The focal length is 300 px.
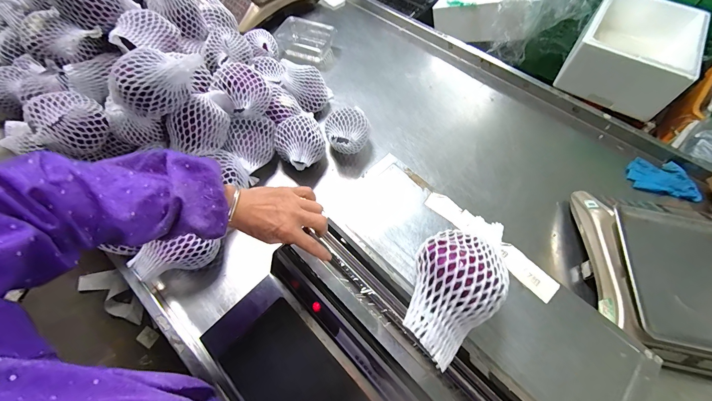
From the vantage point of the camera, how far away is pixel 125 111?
0.59m

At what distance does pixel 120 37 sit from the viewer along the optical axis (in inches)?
23.26

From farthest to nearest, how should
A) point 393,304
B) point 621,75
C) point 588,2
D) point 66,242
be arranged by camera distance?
1. point 588,2
2. point 621,75
3. point 393,304
4. point 66,242

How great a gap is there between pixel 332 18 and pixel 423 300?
1.13m

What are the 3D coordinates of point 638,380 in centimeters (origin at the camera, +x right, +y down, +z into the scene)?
(36.5, 23.2, 38.8)

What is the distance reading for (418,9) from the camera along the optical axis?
81.05 inches

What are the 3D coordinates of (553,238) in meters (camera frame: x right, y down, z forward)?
(0.454, 0.087, 0.693)

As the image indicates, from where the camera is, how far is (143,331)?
131.1 centimetres

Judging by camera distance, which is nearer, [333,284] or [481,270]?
[481,270]

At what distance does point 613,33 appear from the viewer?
1524 millimetres

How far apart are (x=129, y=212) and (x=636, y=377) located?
0.64 m

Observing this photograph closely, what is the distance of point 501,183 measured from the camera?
2.483 ft

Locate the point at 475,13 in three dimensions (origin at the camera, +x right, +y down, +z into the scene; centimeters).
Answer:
(75.0, -116.7, 188.4)

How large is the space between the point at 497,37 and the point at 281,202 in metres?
2.06

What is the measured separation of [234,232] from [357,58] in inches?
26.74

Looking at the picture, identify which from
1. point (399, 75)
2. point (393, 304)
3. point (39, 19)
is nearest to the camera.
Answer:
point (393, 304)

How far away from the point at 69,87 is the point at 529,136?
1.10 meters

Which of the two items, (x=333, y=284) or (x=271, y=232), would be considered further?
(x=333, y=284)

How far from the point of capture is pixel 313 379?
44.2 cm

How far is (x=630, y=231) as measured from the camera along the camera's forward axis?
22.63 inches

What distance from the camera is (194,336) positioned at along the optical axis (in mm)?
581

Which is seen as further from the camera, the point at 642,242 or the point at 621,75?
the point at 621,75

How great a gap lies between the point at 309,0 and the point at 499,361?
1.23 meters
